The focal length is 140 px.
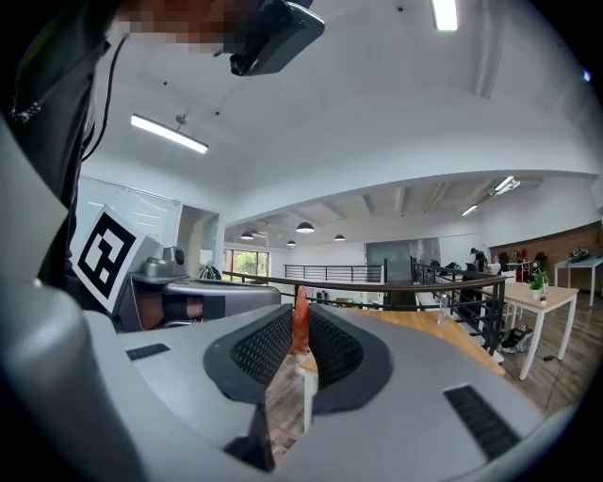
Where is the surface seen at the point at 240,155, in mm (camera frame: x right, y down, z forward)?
(-1354, -1817, 2751)

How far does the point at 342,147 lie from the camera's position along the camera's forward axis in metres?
1.737

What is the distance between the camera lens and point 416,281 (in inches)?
198.56

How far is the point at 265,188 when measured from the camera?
2480 millimetres

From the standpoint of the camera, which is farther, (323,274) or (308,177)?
(323,274)

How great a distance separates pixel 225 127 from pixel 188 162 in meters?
1.062

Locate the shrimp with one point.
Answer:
[300,320]

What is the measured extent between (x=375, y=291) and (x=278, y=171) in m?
2.331

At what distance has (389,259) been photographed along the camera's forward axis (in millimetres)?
5963

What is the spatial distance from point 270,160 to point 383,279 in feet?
18.449

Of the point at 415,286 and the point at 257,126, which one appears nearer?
the point at 415,286

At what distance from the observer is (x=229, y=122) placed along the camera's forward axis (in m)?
1.942

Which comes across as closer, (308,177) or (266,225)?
(308,177)

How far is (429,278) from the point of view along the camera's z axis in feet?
12.174

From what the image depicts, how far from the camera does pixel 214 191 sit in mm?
2777

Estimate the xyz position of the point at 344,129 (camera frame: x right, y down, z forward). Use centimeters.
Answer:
(62.4, -159.7, 175.0)

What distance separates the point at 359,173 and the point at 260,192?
1766 millimetres

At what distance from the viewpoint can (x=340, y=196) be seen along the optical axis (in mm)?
1749
